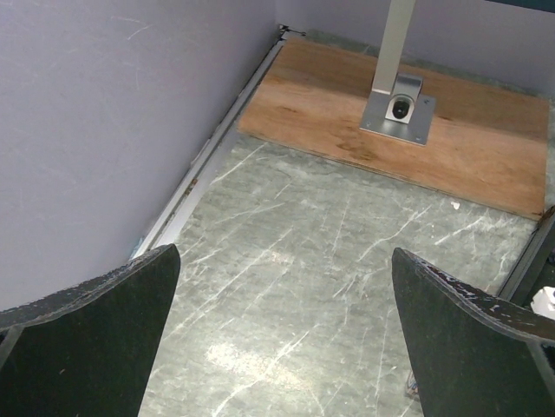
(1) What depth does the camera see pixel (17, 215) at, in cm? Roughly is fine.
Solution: ~35 centimeters.
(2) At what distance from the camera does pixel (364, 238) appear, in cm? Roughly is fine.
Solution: ~48 centimeters.
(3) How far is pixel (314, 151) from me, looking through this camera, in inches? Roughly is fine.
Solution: ~21 inches.
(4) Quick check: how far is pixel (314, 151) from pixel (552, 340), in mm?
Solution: ~489 millimeters.
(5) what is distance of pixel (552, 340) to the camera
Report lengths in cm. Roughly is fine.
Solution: ~6 centimeters.
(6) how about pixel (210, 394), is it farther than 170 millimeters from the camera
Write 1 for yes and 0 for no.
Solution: 1
